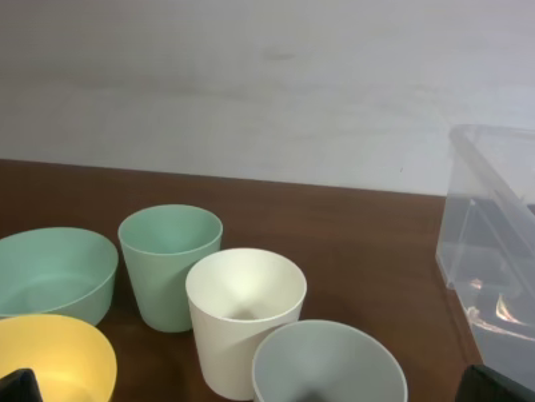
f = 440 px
(1) To centre the green cup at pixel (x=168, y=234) in a zoomed-in view, which direction should the image itself be dragged, left or right?
Solution: Right
(2) If the photo were rotated a quarter turn counterclockwise, would the green cup end up nearer the top or bottom?
Solution: Bottom
